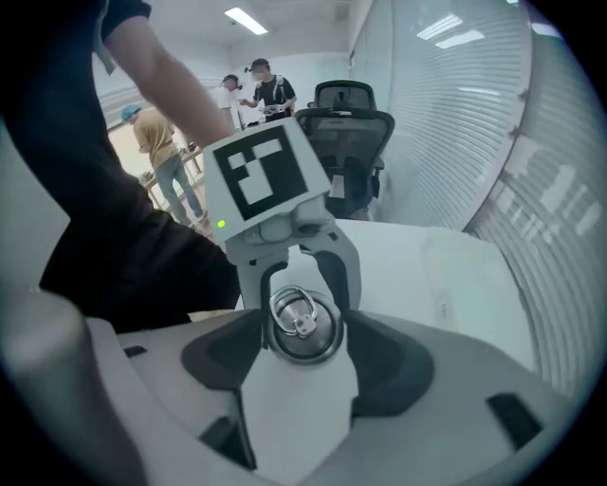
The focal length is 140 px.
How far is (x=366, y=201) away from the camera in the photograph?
0.929 metres

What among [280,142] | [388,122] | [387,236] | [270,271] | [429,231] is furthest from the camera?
[388,122]

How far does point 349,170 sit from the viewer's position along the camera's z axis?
2.613 ft

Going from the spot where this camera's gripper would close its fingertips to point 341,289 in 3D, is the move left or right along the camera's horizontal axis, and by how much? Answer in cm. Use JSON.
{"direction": "right", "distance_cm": 4.8}

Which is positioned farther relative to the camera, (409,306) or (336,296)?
(409,306)

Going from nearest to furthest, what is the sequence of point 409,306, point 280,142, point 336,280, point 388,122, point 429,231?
point 280,142 < point 336,280 < point 409,306 < point 429,231 < point 388,122

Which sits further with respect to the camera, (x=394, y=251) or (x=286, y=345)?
(x=394, y=251)

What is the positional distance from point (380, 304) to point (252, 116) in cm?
493.4

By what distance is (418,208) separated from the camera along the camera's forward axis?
0.616m

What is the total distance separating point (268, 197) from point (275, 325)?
0.305 ft

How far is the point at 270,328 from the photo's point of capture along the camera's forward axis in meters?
0.096

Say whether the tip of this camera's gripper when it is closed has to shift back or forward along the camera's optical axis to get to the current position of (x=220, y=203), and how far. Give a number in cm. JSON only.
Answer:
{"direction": "back", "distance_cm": 2.5}

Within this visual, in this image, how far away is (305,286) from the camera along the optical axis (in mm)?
249

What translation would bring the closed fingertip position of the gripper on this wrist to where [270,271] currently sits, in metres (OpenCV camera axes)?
(-0.023, -0.025, 0.021)

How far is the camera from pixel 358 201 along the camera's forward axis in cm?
93.1

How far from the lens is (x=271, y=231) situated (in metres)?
0.111

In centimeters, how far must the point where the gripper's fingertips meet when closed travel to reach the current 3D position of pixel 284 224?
6.7

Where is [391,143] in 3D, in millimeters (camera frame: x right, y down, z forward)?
(669, -739, 867)

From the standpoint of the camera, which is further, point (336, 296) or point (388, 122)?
point (388, 122)

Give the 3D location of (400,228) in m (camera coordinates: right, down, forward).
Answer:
(0.244, -0.031, 0.318)

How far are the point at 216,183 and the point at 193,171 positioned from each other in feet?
12.967

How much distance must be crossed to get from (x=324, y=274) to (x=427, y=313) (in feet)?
0.673

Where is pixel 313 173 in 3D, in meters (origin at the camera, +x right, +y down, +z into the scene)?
(0.007, -0.047, 0.095)

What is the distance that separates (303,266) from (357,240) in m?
0.132

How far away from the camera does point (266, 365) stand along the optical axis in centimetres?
16.8

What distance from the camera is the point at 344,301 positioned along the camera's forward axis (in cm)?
14.3

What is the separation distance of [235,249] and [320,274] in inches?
7.15
